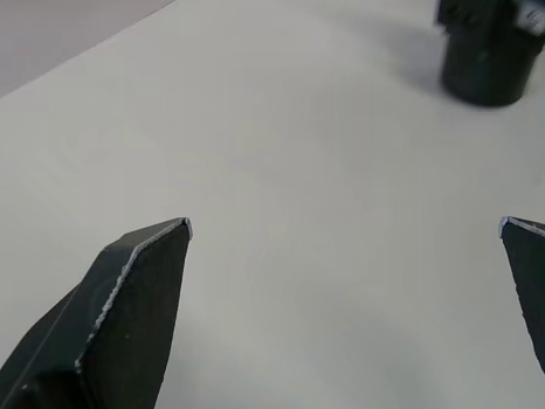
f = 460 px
[request] The spot at (x=158, y=302) to the spot at (x=183, y=242), how far (metres)?
[reply] ~0.017 meters
[request] Of the spot at (x=508, y=19) and the spot at (x=183, y=242), which lies nearer to the camera?
[reply] Should be the spot at (x=183, y=242).
[request] Quick one: depth of the spot at (x=519, y=82) (metres)?
[reply] I'd estimate 0.222 meters.
